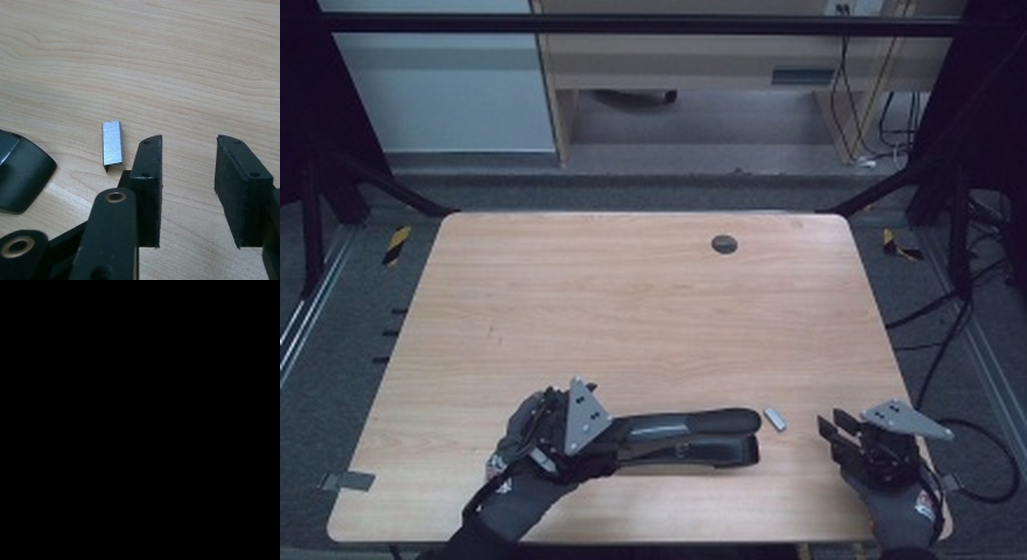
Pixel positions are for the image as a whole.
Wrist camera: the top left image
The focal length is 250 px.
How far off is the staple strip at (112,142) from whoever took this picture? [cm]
about 16.6 cm

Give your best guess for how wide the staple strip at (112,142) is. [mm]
about 12 mm

